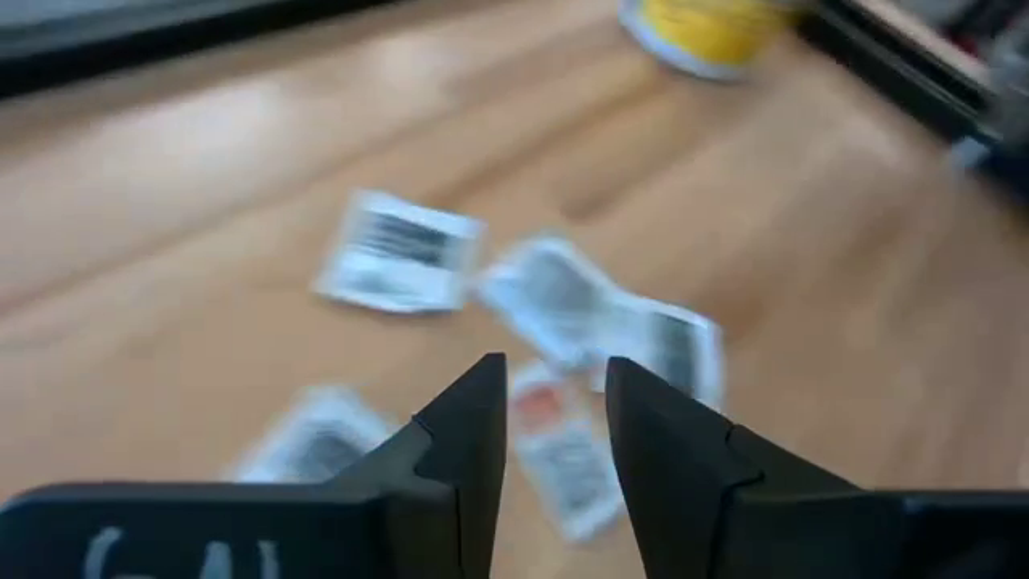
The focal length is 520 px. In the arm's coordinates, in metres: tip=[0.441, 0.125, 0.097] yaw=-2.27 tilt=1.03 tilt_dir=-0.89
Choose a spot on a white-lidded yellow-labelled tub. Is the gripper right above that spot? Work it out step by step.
White-lidded yellow-labelled tub: at (705, 34)
Spot straight below the gripper: (477, 498)
Offset right in the image ≈ 0.124 m
Offset up in the image ≈ 0.282 m
Image right, in the arm's axes = (cos(yaw), sin(yaw)) = (cos(-2.27), sin(-2.27)) = (-0.644, -0.765)
Image up, in the arm's axes = (-sin(yaw), cos(yaw)) = (0.765, -0.644)
Move = offset right × image right + offset up × image up = 0.124 × (-0.644, -0.765) + 0.282 × (0.765, -0.644) = (0.136, -0.276) m
Goal = tip + move = (0.441, 0.125) + (0.136, -0.276) = (0.577, -0.151) m
Length of the move = √(0.136² + (-0.276)²) = 0.308 m
Lined up (within 0.02 m)? 0.308 ≥ 0.02, so no
